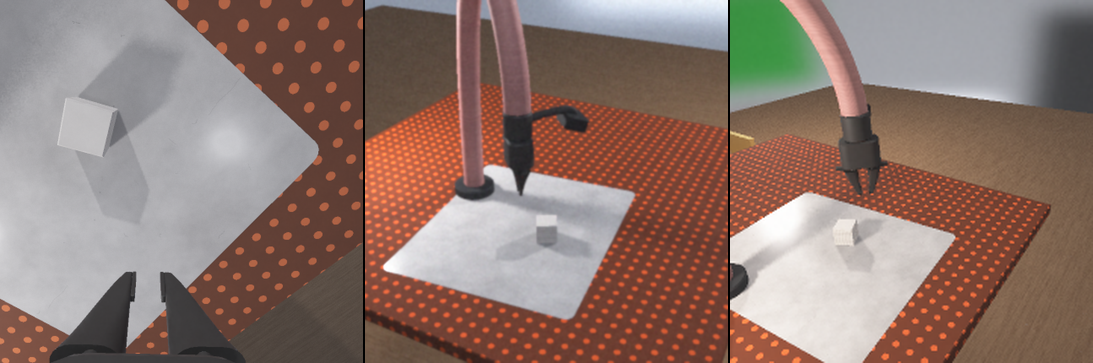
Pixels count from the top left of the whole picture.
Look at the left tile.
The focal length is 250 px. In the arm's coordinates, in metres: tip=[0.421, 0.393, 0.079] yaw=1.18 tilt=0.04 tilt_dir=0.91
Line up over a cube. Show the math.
Cube: at (87, 126)
Going straight down, the gripper lands at: (144, 184)
Gap right in the picture: about -0.049 m
Gap up in the picture: about 0.066 m
Picture right, in the arm's axes = (cos(yaw), sin(yaw)) = (cos(1.18), sin(1.18)) = (0.381, 0.925)
Picture up, in the arm's axes = (-sin(yaw), cos(yaw)) = (-0.925, 0.381)
Move = gap right * picture right + gap up * picture up = -0.049 * (0.381, 0.925) + 0.066 * (-0.925, 0.381) = (-0.080, -0.020) m
Target = tip + move = (0.421, 0.393) + (-0.080, -0.020) = (0.341, 0.373) m
Distance to move = sqrt((-0.080)^2 + (-0.020)^2) = 0.082 m
Lined up to begin with (within 0.02 m)? 0.082 >= 0.02, so no
